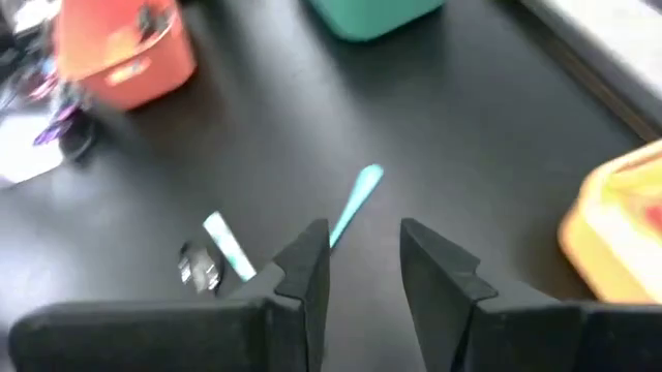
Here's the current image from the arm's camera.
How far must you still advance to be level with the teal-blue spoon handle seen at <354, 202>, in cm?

21.3 cm

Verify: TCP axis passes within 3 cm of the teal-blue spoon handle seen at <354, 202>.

no

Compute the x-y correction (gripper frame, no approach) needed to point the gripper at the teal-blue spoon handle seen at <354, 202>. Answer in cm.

1.3 cm to the right, 8.0 cm down

